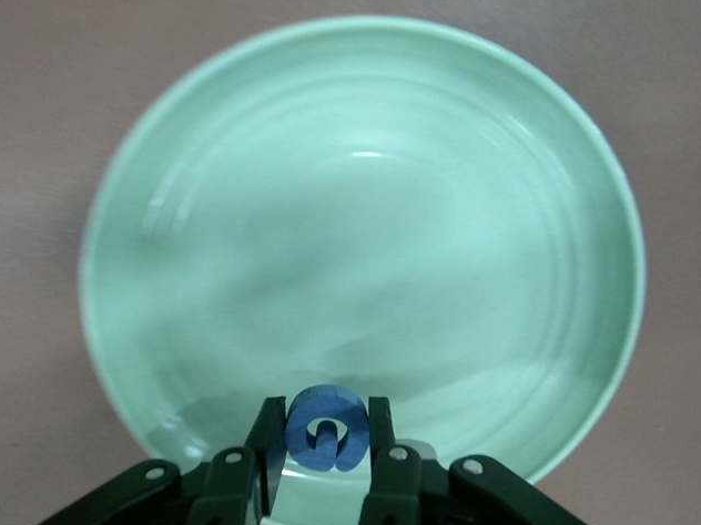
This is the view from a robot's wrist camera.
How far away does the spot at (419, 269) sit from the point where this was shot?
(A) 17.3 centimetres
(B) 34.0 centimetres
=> A
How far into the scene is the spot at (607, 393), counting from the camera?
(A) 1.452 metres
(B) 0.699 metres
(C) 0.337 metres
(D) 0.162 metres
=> D
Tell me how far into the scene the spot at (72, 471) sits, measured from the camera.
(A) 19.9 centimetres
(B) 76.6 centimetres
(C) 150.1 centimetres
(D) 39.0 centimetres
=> A
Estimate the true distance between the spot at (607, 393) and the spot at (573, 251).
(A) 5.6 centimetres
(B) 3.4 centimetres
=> A
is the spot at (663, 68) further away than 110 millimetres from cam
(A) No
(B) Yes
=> B
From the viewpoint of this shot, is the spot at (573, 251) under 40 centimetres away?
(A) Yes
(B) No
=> A
